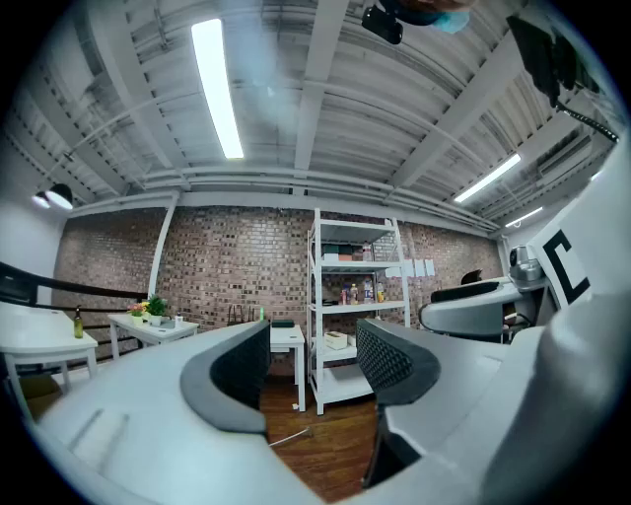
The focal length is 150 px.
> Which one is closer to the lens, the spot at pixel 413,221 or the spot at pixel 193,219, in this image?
The spot at pixel 193,219
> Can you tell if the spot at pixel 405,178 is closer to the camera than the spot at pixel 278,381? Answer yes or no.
No
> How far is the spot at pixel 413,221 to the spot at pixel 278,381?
About 11.1 ft
